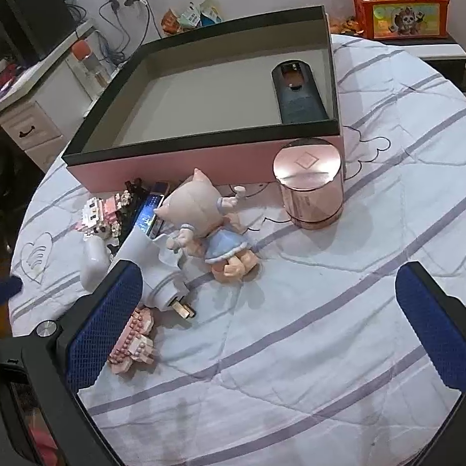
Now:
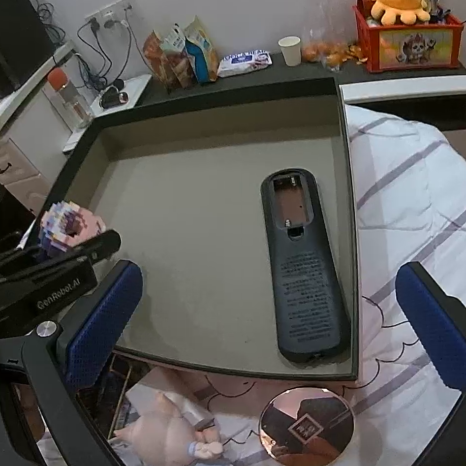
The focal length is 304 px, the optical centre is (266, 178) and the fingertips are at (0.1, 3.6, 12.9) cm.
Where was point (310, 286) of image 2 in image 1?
[306, 112]
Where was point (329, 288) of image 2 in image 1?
[319, 113]
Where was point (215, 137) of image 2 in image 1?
[235, 54]
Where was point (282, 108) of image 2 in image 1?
[284, 30]
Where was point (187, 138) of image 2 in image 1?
[213, 57]
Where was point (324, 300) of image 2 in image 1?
[316, 117]
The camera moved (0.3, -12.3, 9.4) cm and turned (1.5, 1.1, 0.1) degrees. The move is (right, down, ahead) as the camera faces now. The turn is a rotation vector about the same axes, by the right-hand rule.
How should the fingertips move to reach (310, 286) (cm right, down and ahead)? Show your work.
Same point in image 1: (306, 112)
Lens distortion: small
Without the rotation = (306, 112) rotated by (-1.5, -1.1, -0.1) degrees = (300, 120)
Parallax in y = 120 - 286 = -166 px
Pixels from centre = 120 - 178 = -58 px
Depth = (focal length * move down - pixels from centre * move ahead) / parallax = (304 * (-12.3) - (-58) * 9.4) / (-166) = (-3739.2 - (-545.2)) / (-166) = -3194 / (-166) = 19.2 cm
Right of the camera ~ 2.9 cm
Down from the camera ~ 7.2 cm
From the fingertips = (right, down, depth) - fingertips = (2.9, 7.2, 19.2) - (0.1, 3.6, 12.9) = (2.8, 3.6, 6.3) cm
Between the fingers? no
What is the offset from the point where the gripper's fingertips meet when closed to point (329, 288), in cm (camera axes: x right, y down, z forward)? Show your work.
Same point in image 1: (319, 113)
Lens distortion: small
Without the rotation = (319, 113) rotated by (-1.5, -1.1, -0.1) degrees = (313, 121)
Parallax in y = 121 - 288 = -167 px
Pixels from centre = 121 - 178 = -57 px
Depth = (focal length * move down - pixels from centre * move ahead) / parallax = (304 * (-12.3) - (-57) * 9.4) / (-167) = (-3739.2 - (-535.8)) / (-167) = -3203.4 / (-167) = 19.2 cm
Right of the camera ~ 4.2 cm
Down from the camera ~ 7.4 cm
From the fingertips = (right, down, depth) - fingertips = (4.2, 7.4, 19.2) - (0.1, 3.6, 12.9) = (4.1, 3.8, 6.3) cm
Between the fingers? no
